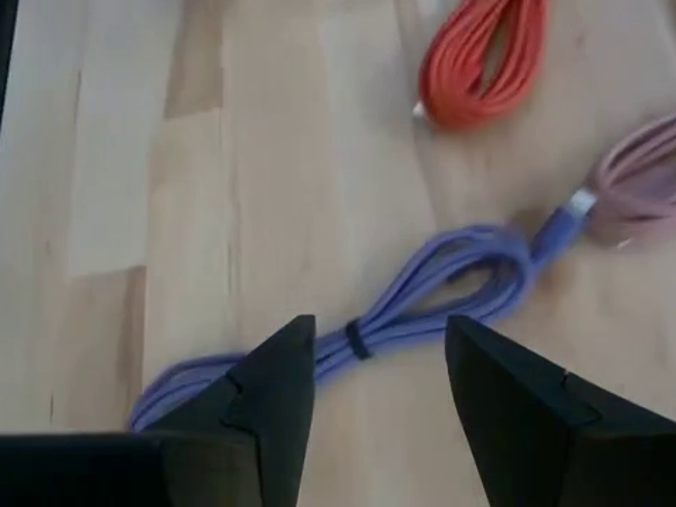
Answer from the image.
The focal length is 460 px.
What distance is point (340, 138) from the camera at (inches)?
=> About 7.4 in.
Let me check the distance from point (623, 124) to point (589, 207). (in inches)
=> About 1.5 in.
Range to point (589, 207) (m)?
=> About 0.145 m.
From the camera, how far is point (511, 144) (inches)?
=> About 6.6 in.
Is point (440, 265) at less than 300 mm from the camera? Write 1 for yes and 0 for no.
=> 1
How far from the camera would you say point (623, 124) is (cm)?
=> About 15.9 cm.
